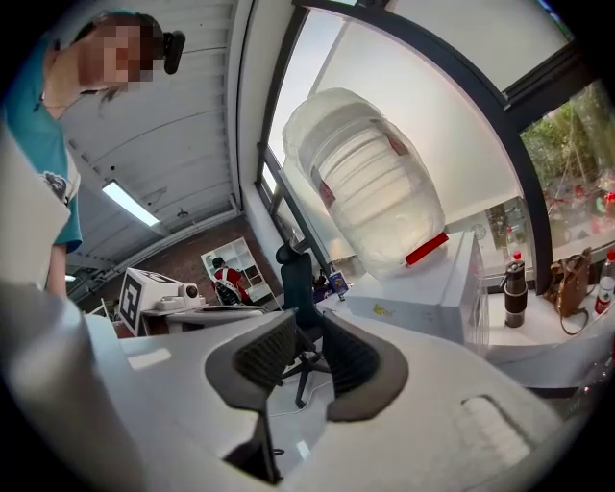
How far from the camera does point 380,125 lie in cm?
22.5

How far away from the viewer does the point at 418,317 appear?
0.626ft

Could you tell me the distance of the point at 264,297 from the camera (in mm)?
2716

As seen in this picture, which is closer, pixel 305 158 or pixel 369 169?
pixel 369 169

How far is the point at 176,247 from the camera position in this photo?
99.58 inches

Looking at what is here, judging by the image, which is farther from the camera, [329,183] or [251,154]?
[251,154]

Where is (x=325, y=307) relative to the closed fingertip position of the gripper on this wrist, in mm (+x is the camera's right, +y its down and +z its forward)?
(179, 615, 1299)

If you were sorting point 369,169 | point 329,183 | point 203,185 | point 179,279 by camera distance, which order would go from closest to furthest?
point 369,169, point 329,183, point 203,185, point 179,279

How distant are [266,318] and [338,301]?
1.420 m

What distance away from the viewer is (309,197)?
1.453 metres

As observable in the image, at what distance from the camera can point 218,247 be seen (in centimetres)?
283.4

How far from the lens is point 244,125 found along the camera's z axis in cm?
133.8

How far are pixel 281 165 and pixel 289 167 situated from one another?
22.9cm

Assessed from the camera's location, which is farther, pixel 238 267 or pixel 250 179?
pixel 238 267

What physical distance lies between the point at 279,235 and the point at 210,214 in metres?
1.727

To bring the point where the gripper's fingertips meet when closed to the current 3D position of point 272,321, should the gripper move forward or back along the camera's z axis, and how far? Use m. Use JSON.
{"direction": "back", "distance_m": 0.025}

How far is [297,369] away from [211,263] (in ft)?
8.538

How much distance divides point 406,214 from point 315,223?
1366 millimetres

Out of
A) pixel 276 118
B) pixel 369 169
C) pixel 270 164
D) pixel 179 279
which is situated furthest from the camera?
pixel 179 279

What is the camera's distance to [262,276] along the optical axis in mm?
2993

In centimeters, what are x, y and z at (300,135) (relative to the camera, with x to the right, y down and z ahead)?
(-1.9, -25.4, 29.9)

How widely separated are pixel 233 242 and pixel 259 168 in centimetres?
163.1

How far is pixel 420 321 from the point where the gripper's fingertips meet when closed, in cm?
22.4

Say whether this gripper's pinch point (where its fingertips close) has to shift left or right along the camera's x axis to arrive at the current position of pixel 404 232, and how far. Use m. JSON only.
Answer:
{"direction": "right", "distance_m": 0.179}

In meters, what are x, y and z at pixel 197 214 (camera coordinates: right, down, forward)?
(-2.389, -0.598, 2.673)

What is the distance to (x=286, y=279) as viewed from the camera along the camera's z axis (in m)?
1.353

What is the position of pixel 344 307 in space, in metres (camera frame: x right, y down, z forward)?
(0.317, 0.567, 1.198)
